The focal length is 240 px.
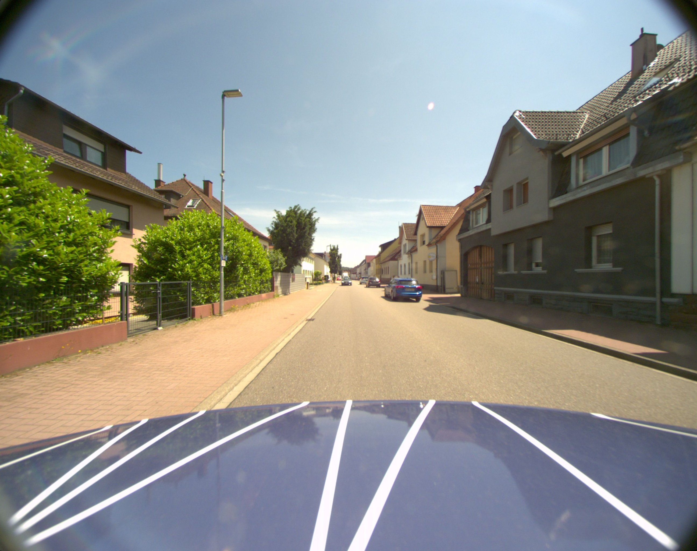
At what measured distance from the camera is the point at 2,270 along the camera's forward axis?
3569 millimetres

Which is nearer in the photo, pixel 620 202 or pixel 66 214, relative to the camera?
pixel 66 214

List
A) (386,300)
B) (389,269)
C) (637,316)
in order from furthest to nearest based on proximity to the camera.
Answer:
(389,269) → (386,300) → (637,316)

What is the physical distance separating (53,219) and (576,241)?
1445 centimetres

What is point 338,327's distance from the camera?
26.5 ft

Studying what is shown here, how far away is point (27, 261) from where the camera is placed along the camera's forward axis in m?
3.73

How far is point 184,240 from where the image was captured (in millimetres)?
8124

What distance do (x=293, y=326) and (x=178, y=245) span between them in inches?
183

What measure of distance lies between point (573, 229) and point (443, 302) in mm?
7801

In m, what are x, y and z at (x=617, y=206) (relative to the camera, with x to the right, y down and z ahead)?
(8.42, -2.26, 7.72)

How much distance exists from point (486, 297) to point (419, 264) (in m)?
13.2

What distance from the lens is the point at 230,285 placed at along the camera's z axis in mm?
10451

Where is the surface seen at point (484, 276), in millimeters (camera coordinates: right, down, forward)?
(8549, -106, 15528)

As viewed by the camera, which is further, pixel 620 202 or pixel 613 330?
pixel 620 202

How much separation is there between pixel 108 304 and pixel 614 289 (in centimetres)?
1393

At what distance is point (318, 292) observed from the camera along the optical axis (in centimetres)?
2293

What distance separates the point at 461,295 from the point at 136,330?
59.3 ft

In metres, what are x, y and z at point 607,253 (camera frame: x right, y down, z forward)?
(8.85, -0.83, 8.41)

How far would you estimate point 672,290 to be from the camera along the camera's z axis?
6.42 meters

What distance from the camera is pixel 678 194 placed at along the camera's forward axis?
6.32 metres

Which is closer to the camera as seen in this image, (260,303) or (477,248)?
(260,303)

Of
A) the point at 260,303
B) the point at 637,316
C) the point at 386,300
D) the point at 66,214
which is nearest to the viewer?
the point at 66,214

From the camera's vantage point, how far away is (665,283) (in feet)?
21.4
